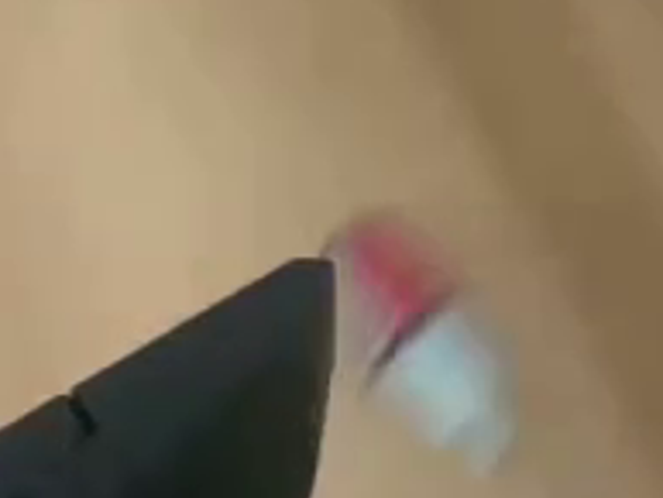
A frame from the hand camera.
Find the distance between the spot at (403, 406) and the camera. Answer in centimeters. 21.7 centimeters
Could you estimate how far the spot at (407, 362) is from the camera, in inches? 8.6 inches
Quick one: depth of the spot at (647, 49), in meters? 0.227 meters
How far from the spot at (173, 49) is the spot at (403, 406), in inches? 3.6 inches
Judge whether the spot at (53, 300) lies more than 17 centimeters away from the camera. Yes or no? yes
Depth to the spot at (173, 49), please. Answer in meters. 0.245 meters
